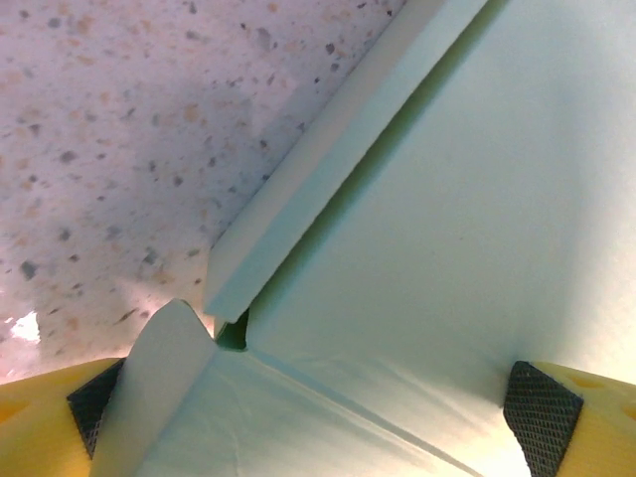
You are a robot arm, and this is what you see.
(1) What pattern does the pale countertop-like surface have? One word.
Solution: Speckled
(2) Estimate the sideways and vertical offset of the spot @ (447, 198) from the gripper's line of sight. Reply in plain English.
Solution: The lateral and vertical move bringing the gripper in line with the spot @ (447, 198) is 2.4 cm right and 4.5 cm up.
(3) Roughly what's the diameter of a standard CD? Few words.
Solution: About 12 cm
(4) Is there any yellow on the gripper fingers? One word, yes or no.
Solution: Yes
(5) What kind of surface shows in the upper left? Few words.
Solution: A pale, stone-like surface with flecks
